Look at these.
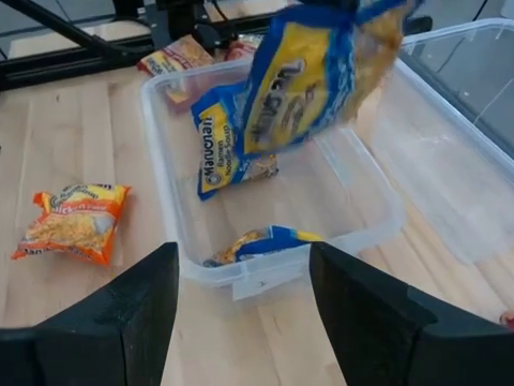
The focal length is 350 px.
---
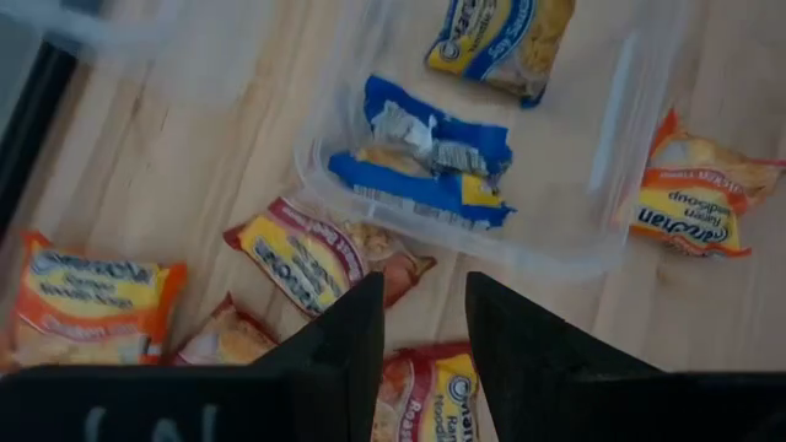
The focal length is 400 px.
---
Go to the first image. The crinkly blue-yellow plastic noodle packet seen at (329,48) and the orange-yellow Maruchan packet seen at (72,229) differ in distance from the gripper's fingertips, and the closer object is the crinkly blue-yellow plastic noodle packet.
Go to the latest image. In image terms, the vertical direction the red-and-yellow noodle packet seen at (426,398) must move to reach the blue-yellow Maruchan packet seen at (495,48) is up.
